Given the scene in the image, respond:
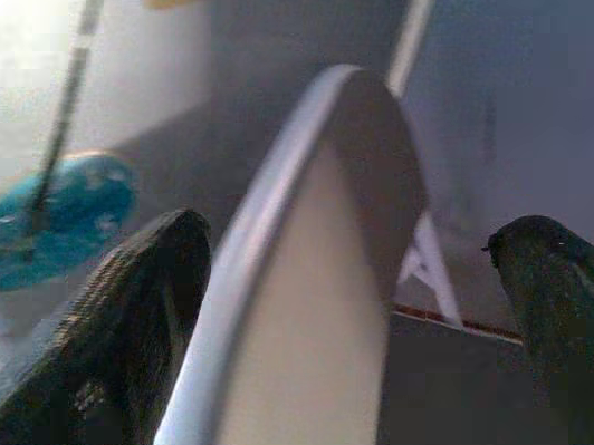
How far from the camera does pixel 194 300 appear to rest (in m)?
0.091

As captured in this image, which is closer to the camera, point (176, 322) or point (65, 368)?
point (65, 368)

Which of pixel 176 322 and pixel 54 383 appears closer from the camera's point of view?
pixel 54 383

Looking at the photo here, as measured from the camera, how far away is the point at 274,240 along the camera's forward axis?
0.608 feet

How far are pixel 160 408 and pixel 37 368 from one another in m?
0.024

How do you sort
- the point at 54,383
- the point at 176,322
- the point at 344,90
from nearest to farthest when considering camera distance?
the point at 54,383, the point at 176,322, the point at 344,90

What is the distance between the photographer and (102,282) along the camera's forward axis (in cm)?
6.9

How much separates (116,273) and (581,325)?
7.3cm

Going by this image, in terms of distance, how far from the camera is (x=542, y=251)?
0.260 feet

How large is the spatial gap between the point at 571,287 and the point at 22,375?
0.080m

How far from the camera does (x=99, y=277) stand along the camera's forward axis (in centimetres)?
7.1

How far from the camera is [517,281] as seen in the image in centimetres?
8.8

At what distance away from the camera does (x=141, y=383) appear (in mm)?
71

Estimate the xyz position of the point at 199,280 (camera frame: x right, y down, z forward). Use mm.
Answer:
(-20, 12, 94)

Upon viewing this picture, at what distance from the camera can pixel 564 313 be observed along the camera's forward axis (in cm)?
7.3

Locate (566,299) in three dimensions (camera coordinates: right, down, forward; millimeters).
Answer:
(44, 13, 72)

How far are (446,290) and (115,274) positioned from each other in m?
0.545

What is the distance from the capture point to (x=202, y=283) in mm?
96

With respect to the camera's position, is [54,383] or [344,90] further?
[344,90]

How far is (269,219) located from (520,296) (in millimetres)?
117

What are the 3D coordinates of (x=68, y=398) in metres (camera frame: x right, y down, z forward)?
(-0.029, 0.022, 0.059)

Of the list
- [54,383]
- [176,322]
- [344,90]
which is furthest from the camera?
[344,90]

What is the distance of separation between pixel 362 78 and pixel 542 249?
23.8 cm
